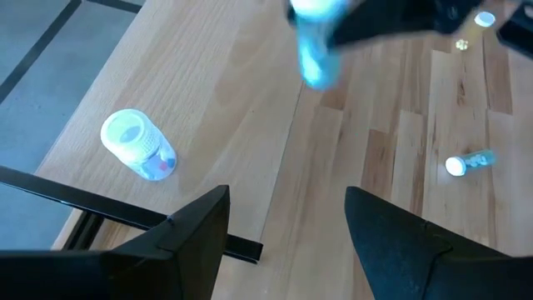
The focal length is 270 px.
Am I, at my fingertips, closer than 200 millimetres to the white cap located at (130,137)? -> yep
